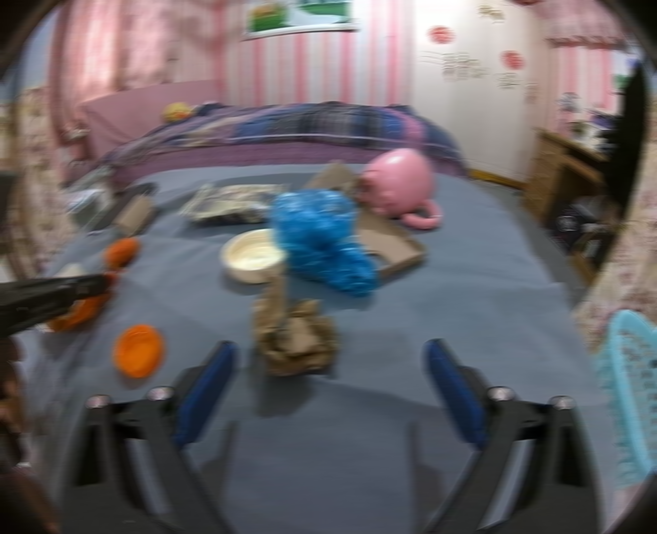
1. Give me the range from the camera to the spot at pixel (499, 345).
Roughly 14.6 cm
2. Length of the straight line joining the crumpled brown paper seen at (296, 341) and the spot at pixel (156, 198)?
Roughly 37.9 cm
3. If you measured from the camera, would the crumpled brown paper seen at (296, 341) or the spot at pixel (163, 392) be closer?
The spot at pixel (163, 392)
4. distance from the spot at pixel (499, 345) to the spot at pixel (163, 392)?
Roughly 19.6 cm
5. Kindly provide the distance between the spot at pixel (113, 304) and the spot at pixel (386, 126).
Roughly 105.9 cm
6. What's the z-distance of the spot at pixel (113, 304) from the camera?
Roughly 17.3 cm
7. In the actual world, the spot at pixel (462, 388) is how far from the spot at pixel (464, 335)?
Roughly 9.7 cm
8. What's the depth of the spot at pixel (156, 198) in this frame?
Roughly 33.9 cm
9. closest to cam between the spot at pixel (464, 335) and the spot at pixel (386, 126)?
The spot at pixel (464, 335)
